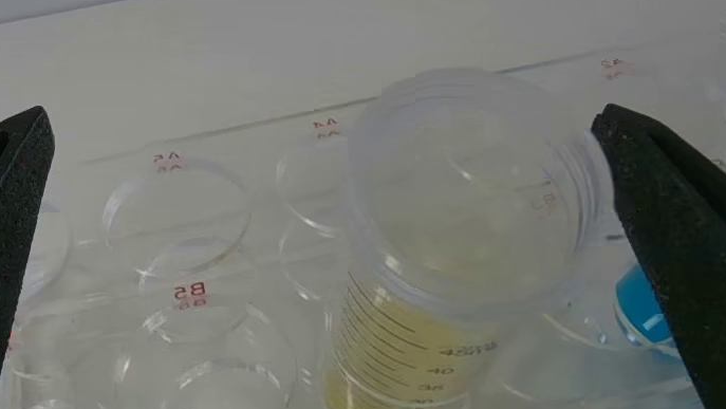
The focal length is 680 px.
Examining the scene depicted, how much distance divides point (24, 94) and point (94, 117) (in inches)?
1.47

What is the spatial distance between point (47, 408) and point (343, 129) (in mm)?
142

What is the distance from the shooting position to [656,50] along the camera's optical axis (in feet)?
0.982

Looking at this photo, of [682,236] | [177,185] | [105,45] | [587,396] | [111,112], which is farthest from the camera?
[105,45]

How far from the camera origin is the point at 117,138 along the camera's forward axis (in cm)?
25.7

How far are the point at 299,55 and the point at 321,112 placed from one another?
0.038m

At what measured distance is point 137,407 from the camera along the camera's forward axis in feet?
0.618

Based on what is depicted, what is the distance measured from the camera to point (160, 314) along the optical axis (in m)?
0.208

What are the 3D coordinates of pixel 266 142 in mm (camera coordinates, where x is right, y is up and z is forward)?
(-37, 24, 259)

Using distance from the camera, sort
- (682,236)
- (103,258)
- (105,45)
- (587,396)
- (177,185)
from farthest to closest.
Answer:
(105,45)
(177,185)
(103,258)
(587,396)
(682,236)

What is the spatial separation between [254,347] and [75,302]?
0.196 ft

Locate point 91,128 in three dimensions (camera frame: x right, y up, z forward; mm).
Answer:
(-109, 30, 261)

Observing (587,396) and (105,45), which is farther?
(105,45)

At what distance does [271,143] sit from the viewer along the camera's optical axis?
0.259 meters

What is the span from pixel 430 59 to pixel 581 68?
61 millimetres

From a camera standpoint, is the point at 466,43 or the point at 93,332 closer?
the point at 93,332

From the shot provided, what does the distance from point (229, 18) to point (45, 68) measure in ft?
0.284

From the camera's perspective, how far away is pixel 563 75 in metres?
0.287

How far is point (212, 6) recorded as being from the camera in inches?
12.43

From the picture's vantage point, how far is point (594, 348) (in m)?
0.204

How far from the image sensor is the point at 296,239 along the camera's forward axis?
229 mm

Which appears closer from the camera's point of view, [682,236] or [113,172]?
[682,236]

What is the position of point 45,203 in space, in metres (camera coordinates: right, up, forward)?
(-0.115, 0.000, 0.236)
